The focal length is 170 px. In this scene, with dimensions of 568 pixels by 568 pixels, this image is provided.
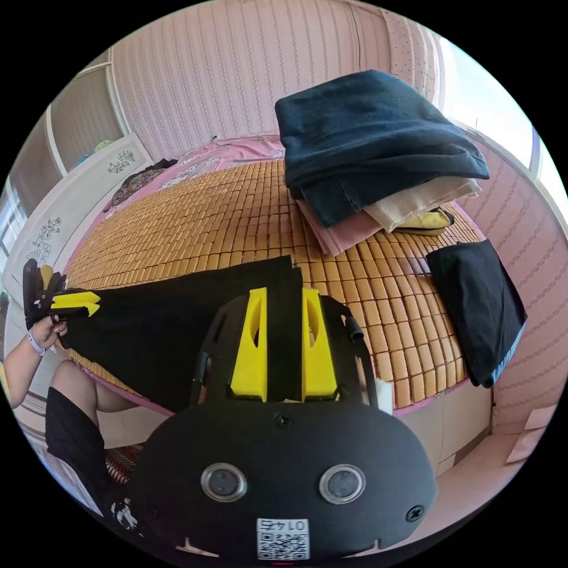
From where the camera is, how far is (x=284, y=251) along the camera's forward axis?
0.350m

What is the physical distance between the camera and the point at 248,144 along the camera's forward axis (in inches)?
38.90

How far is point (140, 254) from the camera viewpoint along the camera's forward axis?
0.432m

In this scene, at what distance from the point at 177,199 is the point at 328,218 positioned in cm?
71.4

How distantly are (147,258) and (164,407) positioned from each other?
42.7cm

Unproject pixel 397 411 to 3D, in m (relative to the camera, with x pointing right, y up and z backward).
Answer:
(0.176, -0.188, -0.179)

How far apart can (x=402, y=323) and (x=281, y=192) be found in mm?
503

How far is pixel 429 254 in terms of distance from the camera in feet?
0.844

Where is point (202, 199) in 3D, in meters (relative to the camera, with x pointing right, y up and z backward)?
(-0.320, 0.350, -0.544)

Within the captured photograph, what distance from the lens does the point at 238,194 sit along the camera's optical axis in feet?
1.711

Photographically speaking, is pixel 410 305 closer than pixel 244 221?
Yes

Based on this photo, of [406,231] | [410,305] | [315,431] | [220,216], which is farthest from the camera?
[220,216]

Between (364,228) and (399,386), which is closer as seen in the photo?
(399,386)

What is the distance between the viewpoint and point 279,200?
0.473 m

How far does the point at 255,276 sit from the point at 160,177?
1463mm

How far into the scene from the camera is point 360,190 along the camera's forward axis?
20.9 centimetres

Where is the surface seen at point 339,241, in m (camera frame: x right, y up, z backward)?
(0.103, 0.090, -0.290)

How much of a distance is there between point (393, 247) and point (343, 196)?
195mm

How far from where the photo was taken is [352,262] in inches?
12.64

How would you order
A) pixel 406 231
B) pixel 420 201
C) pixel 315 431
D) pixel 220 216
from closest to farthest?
pixel 315 431 → pixel 420 201 → pixel 406 231 → pixel 220 216

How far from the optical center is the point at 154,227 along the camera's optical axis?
1.653 ft

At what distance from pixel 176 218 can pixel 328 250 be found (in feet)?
1.831

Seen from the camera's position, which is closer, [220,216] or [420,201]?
[420,201]
